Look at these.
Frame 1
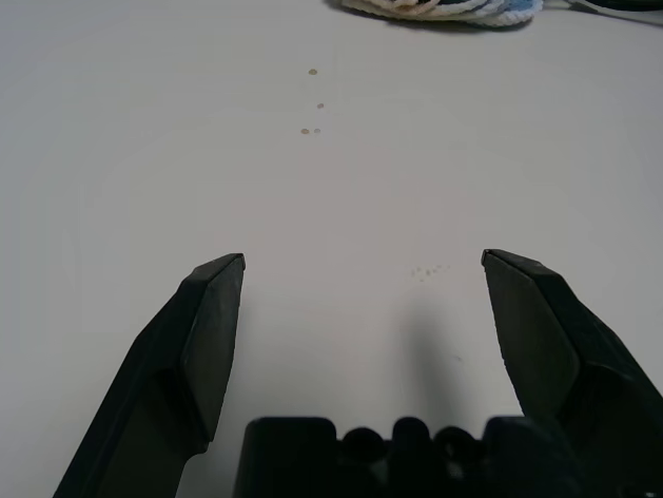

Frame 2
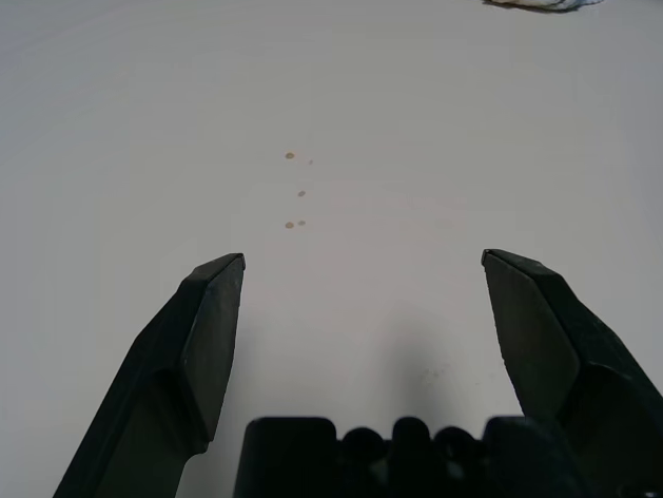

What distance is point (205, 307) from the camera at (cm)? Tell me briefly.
Somewhere near 9.3 cm.
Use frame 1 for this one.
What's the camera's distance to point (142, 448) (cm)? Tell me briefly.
7.2 cm.
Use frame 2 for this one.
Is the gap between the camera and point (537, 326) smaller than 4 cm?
no
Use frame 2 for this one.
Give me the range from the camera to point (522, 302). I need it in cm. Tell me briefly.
Its depth is about 10.2 cm.
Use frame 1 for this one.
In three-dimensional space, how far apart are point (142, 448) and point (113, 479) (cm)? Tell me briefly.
Around 0.9 cm.
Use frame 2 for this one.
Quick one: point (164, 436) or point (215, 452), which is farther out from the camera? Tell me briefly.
Point (215, 452) is further away.
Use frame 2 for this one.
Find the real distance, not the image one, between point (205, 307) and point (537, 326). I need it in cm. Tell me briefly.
That's roughly 7.5 cm.
